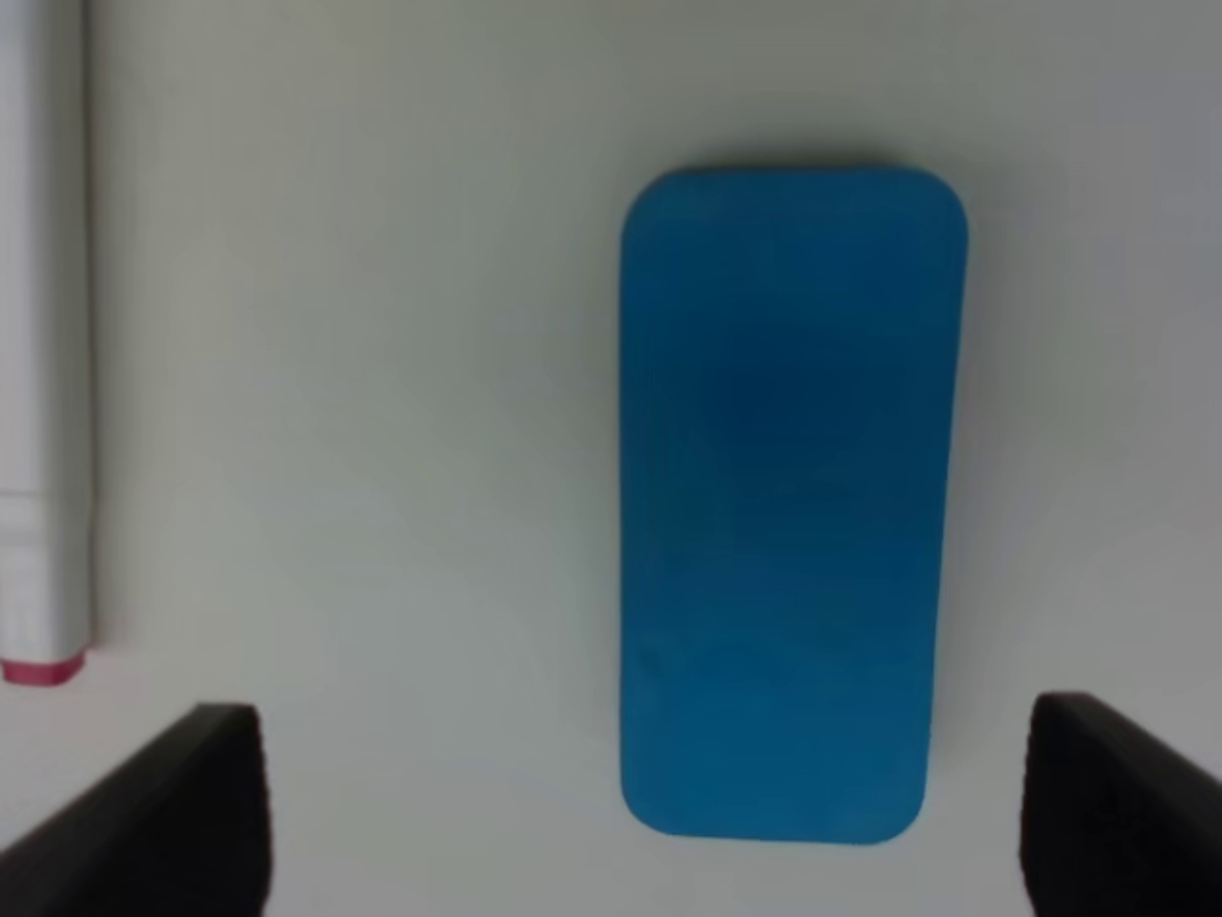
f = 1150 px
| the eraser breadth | 49 mm |
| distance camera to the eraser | 176 mm |
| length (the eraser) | 108 mm |
